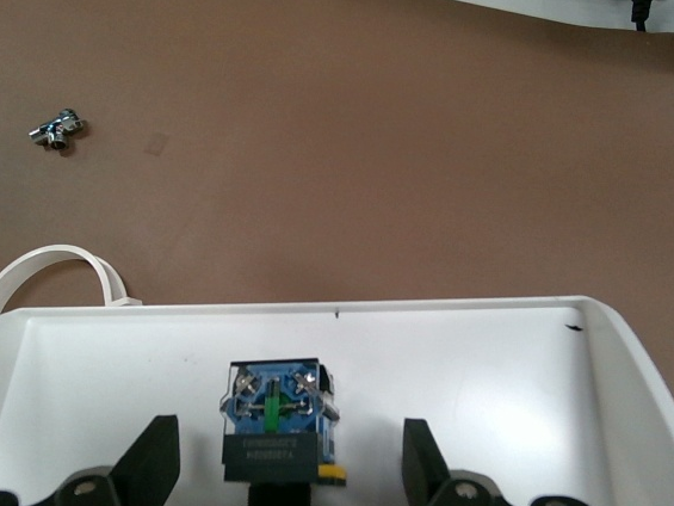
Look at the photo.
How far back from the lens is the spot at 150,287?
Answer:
Depth: 45.3 centimetres.
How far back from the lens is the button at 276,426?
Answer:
Depth: 14.9 centimetres.
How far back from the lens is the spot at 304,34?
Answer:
Depth: 53.8 centimetres.
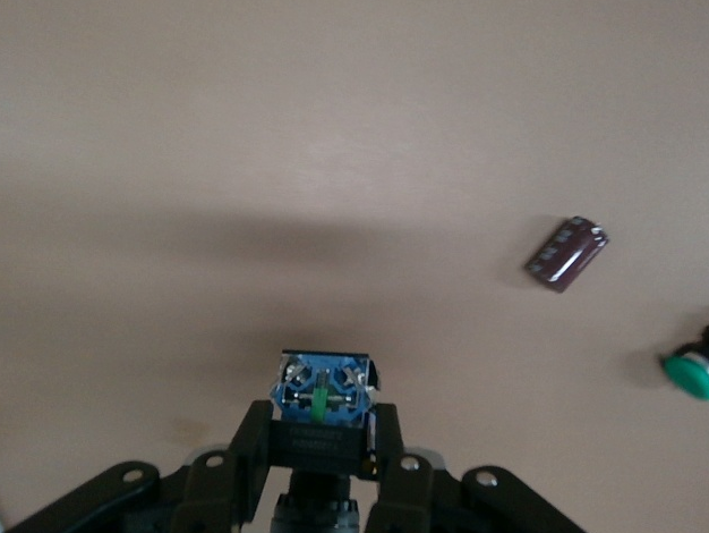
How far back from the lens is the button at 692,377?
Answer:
Depth: 32.7 centimetres.
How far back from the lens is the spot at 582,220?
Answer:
Depth: 31.0 centimetres.
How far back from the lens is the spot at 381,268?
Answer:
Depth: 32.6 centimetres.
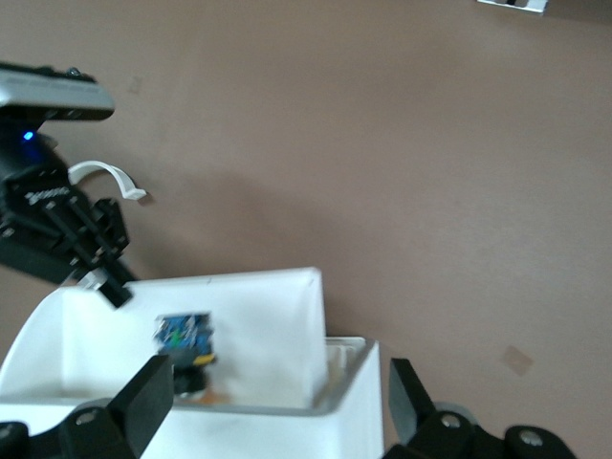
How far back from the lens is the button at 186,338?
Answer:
Depth: 35.3 centimetres.
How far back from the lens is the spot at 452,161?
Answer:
Depth: 47.5 centimetres.
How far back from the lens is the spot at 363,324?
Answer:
Depth: 48.4 centimetres.
